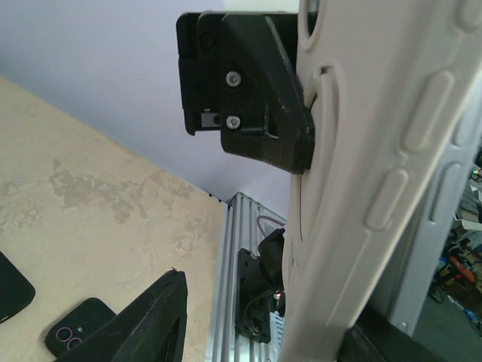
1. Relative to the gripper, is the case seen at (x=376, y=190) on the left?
no
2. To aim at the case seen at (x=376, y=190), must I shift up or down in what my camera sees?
up
